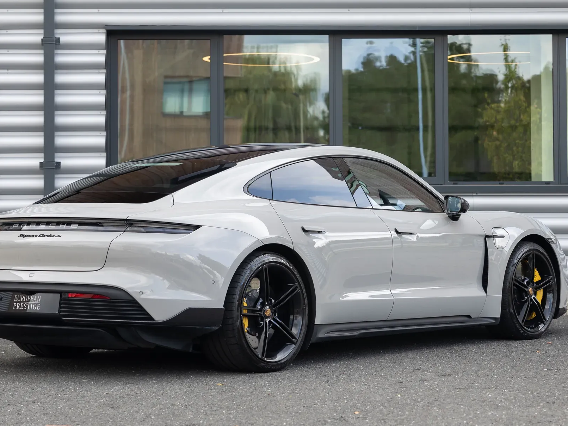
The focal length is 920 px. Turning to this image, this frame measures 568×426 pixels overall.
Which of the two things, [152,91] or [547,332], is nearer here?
[547,332]

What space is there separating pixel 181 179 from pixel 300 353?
1615 millimetres

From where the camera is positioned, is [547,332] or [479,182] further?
[479,182]

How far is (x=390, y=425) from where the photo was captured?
13.5 feet

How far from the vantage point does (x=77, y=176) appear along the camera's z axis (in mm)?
10725

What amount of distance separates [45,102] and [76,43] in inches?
31.9

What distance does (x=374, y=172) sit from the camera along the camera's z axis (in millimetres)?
6556

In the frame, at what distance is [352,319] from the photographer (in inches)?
234

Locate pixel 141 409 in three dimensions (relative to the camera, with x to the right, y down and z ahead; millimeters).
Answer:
(-682, 941, 4382)

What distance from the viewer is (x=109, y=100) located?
10.9m

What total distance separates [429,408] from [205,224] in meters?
1.59

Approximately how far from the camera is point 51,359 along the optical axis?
19.9ft

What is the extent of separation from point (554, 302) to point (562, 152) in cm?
434

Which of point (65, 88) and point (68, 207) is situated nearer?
point (68, 207)

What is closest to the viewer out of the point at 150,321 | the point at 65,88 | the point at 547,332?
the point at 150,321

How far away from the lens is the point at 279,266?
5436 millimetres

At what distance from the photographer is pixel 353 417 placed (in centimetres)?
425

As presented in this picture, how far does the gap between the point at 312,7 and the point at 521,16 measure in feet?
8.23

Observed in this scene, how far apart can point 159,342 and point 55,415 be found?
2.95 feet

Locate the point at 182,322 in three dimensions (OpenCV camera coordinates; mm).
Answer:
(-550, 593, 4993)

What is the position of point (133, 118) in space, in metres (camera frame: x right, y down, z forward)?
(-1.81, -1.13, 11.06)

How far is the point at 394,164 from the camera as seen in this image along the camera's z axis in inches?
265

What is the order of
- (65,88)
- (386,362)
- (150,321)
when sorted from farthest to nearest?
(65,88) > (386,362) > (150,321)
